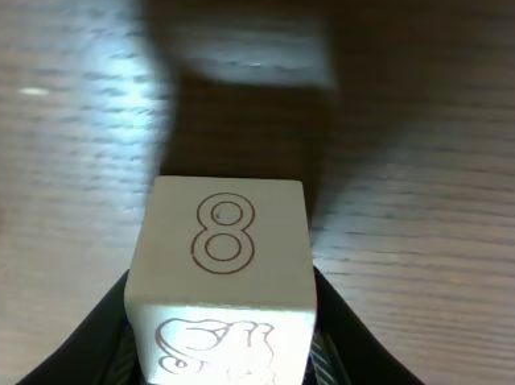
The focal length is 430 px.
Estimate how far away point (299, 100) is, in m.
0.076
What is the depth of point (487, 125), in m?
0.075
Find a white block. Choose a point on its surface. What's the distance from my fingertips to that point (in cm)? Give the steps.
Where the fingertips would meet: at (213, 303), depth: about 9.5 cm
White block: at (219, 292), depth: about 6.8 cm
Forward = object depth - fingertip depth = 6.8 - 9.5 = -2.7 cm
Right of the fingertips: about 0.1 cm
Down from the fingertips: about -1.1 cm
Distance = sqrt(forward^2 + right^2 + down^2) = sqrt((-2.7)^2 + 0.1^2 + (-1.1)^2) = 2.9 cm
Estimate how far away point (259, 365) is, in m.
0.074
